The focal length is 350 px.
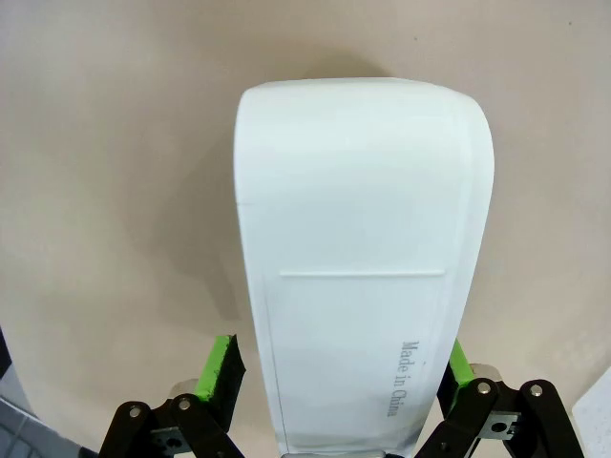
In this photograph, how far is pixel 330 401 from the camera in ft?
0.31

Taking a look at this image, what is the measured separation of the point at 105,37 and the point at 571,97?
0.645ft

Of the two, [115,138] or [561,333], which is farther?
[561,333]

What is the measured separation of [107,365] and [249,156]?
0.20 m

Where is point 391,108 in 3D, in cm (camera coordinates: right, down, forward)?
(1.8, -2.6, 6.6)

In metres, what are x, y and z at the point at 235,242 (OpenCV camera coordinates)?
(-0.030, 0.004, 0.147)

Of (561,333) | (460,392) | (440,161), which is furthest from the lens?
(561,333)

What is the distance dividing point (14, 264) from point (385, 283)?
0.21 meters

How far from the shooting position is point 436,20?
4.04 inches

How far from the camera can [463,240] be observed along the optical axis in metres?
0.07

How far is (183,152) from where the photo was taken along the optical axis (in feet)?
0.42

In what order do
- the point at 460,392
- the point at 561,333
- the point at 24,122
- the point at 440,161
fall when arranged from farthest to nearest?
the point at 561,333 > the point at 24,122 > the point at 460,392 > the point at 440,161

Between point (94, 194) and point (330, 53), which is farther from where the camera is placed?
point (94, 194)

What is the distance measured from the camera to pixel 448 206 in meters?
0.07

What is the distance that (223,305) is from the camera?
0.16m

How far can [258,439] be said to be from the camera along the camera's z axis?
22.4cm

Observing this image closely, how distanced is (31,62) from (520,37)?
0.21 m

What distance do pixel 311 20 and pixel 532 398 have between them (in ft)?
0.47

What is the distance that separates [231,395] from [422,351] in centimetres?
6.9

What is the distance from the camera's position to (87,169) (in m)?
0.13

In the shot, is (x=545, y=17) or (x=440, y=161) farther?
(x=545, y=17)

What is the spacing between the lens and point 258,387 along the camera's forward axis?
0.19 meters

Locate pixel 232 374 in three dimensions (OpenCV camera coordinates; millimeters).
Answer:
(-27, 52, 120)
